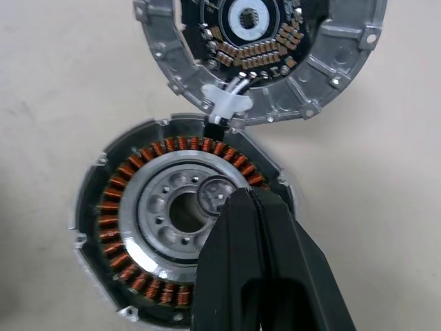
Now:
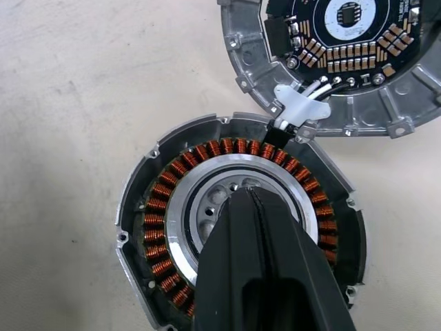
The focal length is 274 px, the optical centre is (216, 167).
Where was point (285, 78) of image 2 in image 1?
[209, 79]
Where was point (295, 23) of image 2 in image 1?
[208, 30]
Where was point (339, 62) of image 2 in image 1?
[250, 59]
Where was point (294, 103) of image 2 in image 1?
[221, 99]
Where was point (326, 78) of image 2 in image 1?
[244, 74]
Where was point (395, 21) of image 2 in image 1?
[285, 21]
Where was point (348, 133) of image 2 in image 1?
[271, 119]
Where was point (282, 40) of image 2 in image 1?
[201, 45]
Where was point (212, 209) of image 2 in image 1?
[160, 203]
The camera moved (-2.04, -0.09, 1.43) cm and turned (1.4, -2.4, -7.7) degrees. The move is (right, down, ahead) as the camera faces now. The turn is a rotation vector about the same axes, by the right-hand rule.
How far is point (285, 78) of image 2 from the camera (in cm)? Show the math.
In image 1: (209, 79)
Lens distortion: small
Corrected for the turn = (209, 79) rotated by (-1.4, 2.4, 7.7) degrees = (232, 87)
Parallax in x = 232 − 285 = -53 px
Pixels from centre = 232 − 216 = 16 px
Depth = (focal length × move right − pixels from centre × move ahead) ÷ parallax = (274 × (-2.04) − 16 × 1.43) ÷ (-53) = (-558.96 − 22.88) ÷ (-53) = -581.84 ÷ (-53) = 11.0 cm
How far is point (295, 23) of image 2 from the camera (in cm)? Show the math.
In image 1: (208, 30)
Lens distortion: small
Corrected for the turn = (208, 30) rotated by (-1.4, 2.4, 7.7) degrees = (237, 39)
Parallax in x = 237 − 295 = -58 px
Pixels from centre = 237 − 216 = 21 px
Depth = (focal length × move right − pixels from centre × move ahead) ÷ parallax = (274 × (-2.04) − 21 × 1.43) ÷ (-58) = (-558.96 − 30.03) ÷ (-58) = -588.99 ÷ (-58) = 10.2 cm
